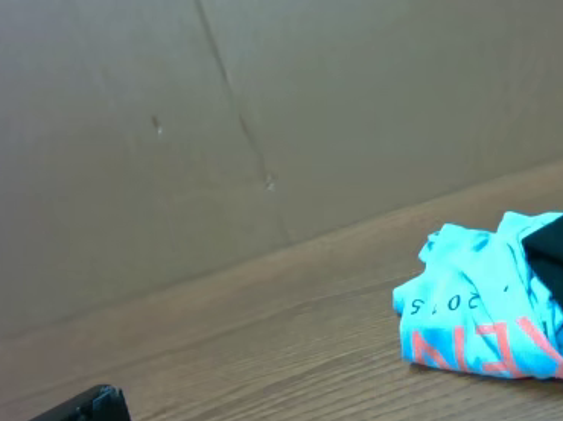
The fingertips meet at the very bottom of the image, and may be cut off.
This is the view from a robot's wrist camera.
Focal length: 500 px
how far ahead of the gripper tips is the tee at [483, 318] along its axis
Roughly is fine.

The tee at [483, 318]: 21 centimeters.

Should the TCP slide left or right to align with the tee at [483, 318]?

Right, no doubt.

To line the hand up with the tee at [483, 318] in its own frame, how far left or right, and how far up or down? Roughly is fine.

It's 8 centimeters right and 12 centimeters down in the gripper's frame.

